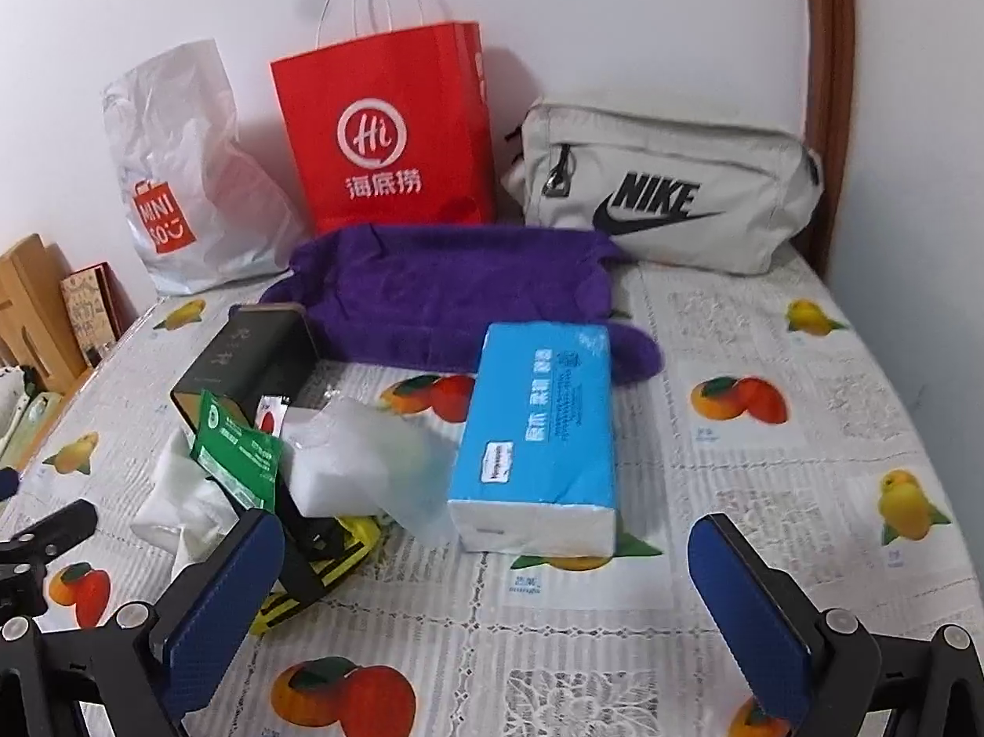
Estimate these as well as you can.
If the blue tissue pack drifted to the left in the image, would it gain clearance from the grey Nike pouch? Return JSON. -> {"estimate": "yes"}
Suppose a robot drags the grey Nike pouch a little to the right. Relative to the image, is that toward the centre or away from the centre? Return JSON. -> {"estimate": "away from the centre"}
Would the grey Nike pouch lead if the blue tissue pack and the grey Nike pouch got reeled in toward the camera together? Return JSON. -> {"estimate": "no"}
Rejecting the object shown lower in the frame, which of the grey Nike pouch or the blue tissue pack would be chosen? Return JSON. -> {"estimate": "the grey Nike pouch"}
